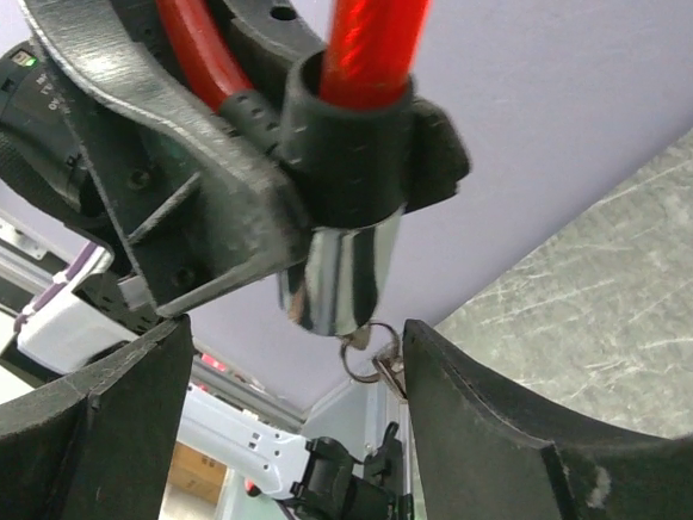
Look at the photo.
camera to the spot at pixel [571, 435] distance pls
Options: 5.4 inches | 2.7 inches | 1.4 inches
2.7 inches
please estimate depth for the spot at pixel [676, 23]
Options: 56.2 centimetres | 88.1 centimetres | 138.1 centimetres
56.2 centimetres
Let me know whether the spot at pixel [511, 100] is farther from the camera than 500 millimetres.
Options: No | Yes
Yes
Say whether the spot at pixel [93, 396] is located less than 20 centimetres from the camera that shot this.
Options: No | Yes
Yes
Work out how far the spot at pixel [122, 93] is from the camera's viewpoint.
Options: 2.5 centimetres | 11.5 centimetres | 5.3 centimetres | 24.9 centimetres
11.5 centimetres
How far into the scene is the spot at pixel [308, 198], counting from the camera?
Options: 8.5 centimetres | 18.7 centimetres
8.5 centimetres
